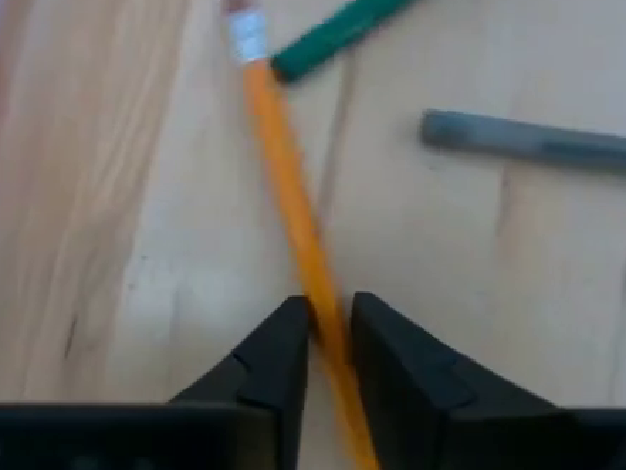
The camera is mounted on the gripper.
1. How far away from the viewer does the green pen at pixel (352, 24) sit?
10.1 cm.
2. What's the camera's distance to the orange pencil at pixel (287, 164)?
9.6 cm.
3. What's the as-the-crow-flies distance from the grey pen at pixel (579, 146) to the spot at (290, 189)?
6.3 cm.
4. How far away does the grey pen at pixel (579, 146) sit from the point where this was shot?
10.1 cm.
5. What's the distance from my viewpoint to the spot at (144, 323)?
9.6 cm.
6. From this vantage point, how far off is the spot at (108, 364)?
9.6 cm.
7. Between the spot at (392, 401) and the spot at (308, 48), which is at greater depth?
The spot at (308, 48).
